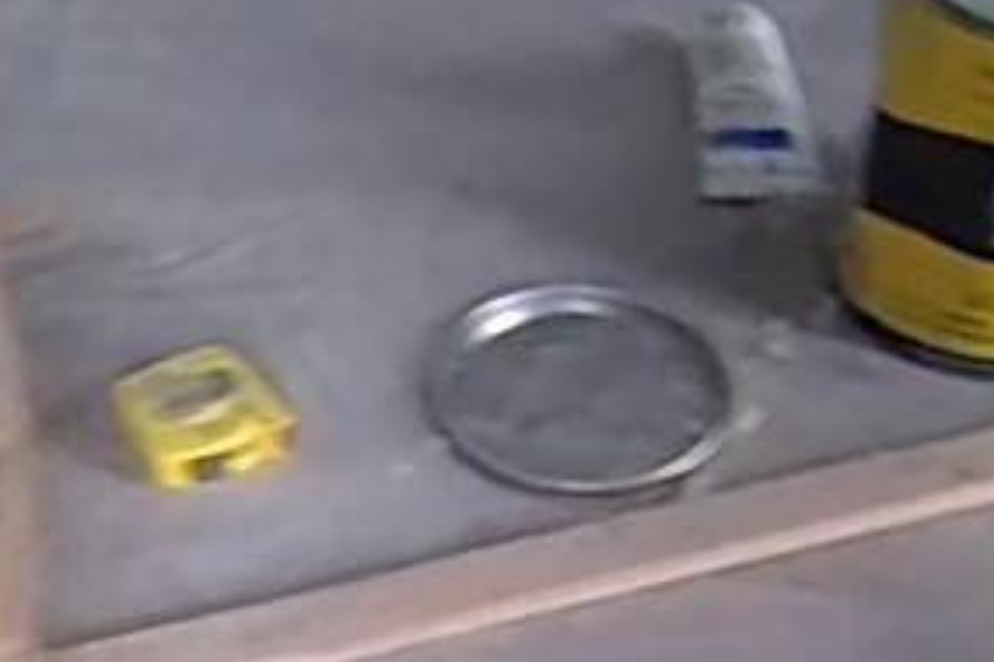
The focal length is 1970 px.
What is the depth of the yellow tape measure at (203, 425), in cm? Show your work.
Edge pixels: (128, 447), (279, 390)
True size ≈ 6.8 cm
Size in the image = √((279 − 128)² + (447 − 390)²) = 161 px
Distance from the camera = focal length × true size / size in the image = 1970 × 6.8 / 161 = 83.2 cm
